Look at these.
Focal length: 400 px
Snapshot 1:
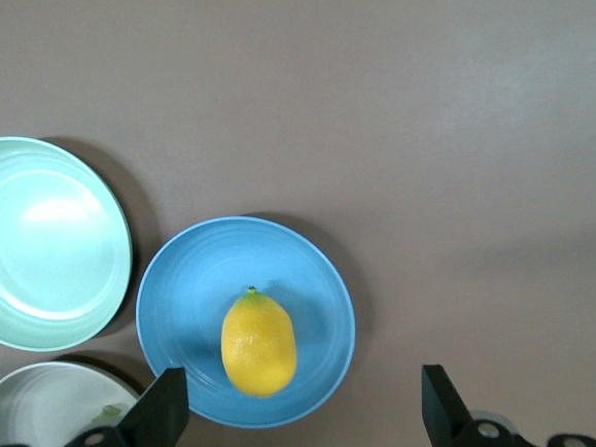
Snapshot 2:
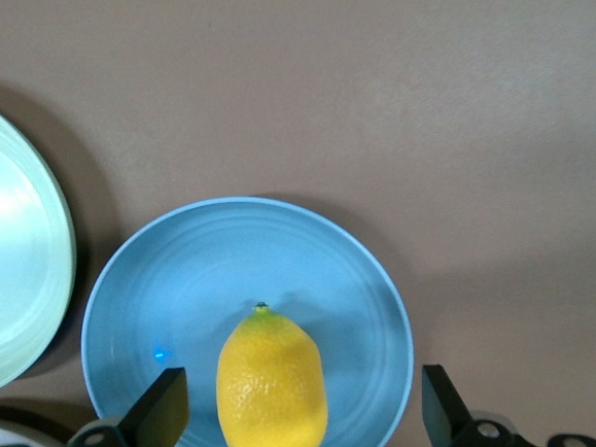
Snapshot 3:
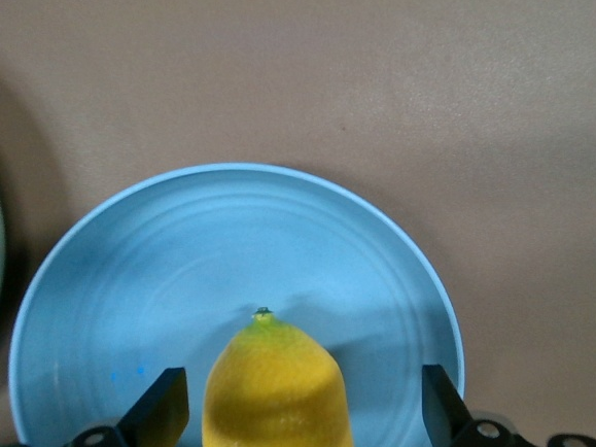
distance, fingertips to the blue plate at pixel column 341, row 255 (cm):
5
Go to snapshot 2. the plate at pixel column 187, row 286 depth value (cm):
25
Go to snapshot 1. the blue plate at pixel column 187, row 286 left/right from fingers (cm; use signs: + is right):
-12
